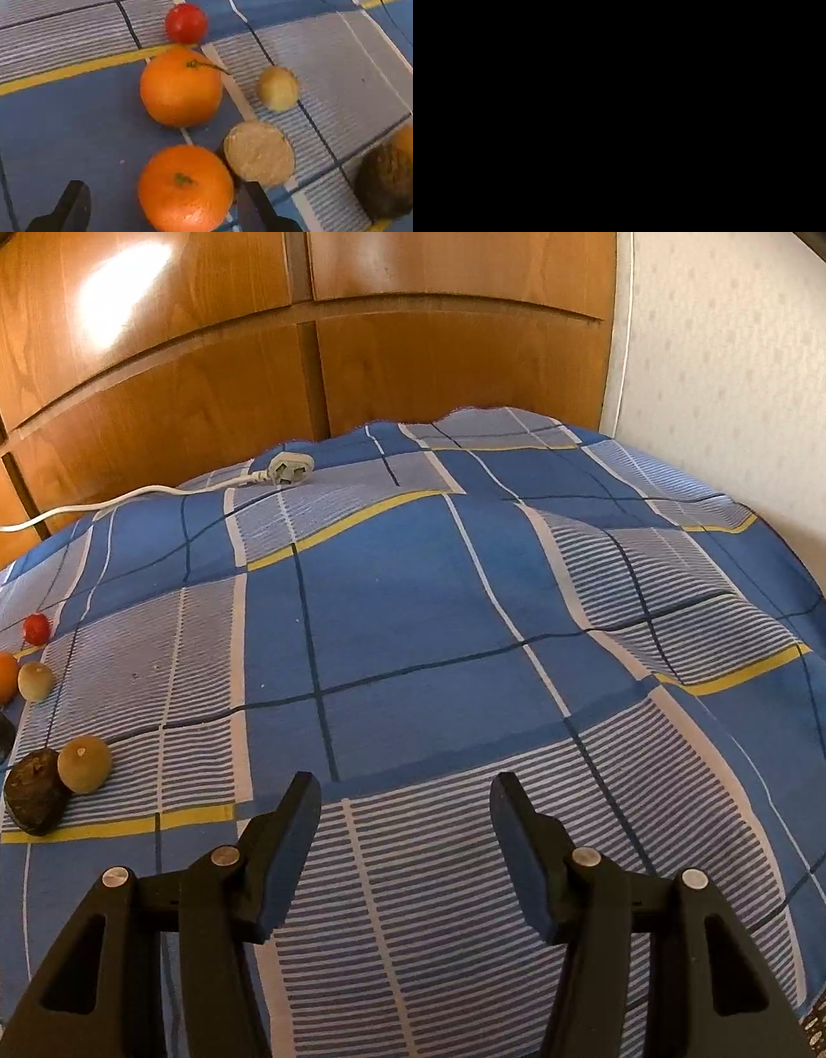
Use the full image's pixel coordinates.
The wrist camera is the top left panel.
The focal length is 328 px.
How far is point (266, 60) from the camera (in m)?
0.200
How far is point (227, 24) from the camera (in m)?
0.211
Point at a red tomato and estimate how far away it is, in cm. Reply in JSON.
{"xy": [185, 22], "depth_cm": 18.4}
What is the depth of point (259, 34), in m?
0.211
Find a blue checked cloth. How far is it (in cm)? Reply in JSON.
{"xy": [38, 156], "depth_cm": 14.8}
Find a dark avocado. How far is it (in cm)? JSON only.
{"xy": [385, 182], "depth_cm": 13.9}
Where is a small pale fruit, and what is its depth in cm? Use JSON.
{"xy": [278, 88], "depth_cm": 16.6}
